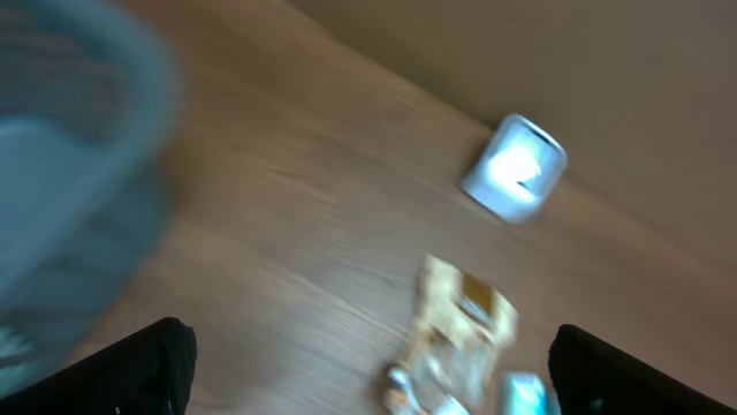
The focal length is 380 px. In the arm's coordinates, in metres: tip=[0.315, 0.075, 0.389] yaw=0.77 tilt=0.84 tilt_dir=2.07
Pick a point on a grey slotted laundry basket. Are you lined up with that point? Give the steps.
Grey slotted laundry basket: pixel (85, 65)
Spot straight below the gripper: (273, 340)
Error right in the picture ≈ -0.171 m
Error up in the picture ≈ 0.195 m
Picture right, in the arm's axes = (cos(yaw), sin(yaw)) = (cos(0.77), sin(0.77)) = (0.718, 0.696)
Picture up, in the arm's axes = (-sin(yaw), cos(yaw)) = (-0.696, 0.718)
Move = error right × picture right + error up × picture up = -0.171 × (0.718, 0.696) + 0.195 × (-0.696, 0.718) = (-0.258, 0.021) m
New position = tip + move = (0.315, 0.075) + (-0.258, 0.021) = (0.057, 0.096) m
Distance to move = √((-0.258)² + 0.021²) = 0.259 m
Lined up (within 0.02 m)? 0.259 ≥ 0.02, so no
